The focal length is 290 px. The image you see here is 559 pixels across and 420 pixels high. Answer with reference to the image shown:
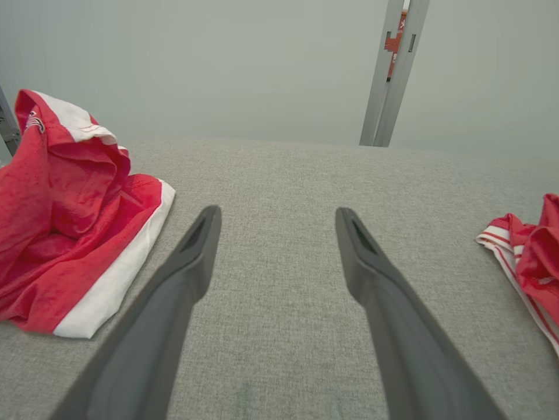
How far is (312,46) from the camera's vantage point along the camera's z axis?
0.615 metres

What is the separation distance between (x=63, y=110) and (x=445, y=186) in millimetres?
385

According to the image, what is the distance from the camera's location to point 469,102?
0.671 m

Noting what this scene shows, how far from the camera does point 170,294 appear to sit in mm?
70

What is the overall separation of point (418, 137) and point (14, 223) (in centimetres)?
79.3

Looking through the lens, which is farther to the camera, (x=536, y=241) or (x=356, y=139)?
(x=356, y=139)

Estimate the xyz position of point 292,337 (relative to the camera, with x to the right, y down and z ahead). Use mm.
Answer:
(8, 82, 186)

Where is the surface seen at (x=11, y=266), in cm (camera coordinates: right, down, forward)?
(-16.9, 3.6, 16.7)

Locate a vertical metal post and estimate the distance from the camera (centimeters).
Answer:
(392, 75), 64.6 centimeters

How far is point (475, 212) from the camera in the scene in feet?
0.963

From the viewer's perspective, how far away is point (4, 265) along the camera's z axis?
160mm

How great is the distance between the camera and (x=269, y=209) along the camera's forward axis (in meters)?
0.284

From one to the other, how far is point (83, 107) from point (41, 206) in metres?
0.718

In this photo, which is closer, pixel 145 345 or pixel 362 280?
pixel 145 345

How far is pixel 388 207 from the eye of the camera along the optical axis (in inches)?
11.56

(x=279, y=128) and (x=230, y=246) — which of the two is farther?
(x=279, y=128)

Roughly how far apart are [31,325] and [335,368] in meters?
0.193

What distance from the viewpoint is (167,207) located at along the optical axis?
0.269 meters
